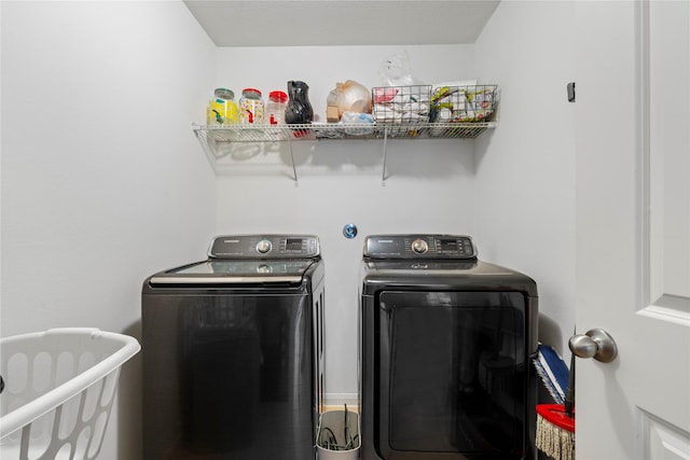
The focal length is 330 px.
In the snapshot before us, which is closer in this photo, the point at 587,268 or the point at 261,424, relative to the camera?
the point at 587,268

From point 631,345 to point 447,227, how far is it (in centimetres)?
156

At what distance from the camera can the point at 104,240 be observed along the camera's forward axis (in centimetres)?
120

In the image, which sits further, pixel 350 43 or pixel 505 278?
pixel 350 43

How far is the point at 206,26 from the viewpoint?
1.96 meters

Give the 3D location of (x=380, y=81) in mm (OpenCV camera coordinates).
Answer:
(224, -952, 2096)

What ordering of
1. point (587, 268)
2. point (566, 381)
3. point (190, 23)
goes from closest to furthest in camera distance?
point (587, 268)
point (566, 381)
point (190, 23)

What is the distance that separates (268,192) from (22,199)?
1337 millimetres

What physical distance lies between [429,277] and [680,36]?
36.7 inches

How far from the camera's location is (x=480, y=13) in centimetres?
183

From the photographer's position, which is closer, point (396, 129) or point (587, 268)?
point (587, 268)

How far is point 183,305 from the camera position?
1265 millimetres

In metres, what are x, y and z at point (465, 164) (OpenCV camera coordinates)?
(0.79, -0.43, 2.15)

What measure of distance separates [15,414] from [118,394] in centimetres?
97

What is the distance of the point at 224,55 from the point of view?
2.18 metres

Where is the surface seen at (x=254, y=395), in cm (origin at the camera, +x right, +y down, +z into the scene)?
(-35, 64, 126)

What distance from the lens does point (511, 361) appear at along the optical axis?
125 centimetres

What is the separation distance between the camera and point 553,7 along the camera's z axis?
128cm

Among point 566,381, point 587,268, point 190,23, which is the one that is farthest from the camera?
point 190,23

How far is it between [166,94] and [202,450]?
1578mm

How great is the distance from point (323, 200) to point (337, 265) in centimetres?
44

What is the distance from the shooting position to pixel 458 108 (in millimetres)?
1760

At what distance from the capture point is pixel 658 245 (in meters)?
0.58
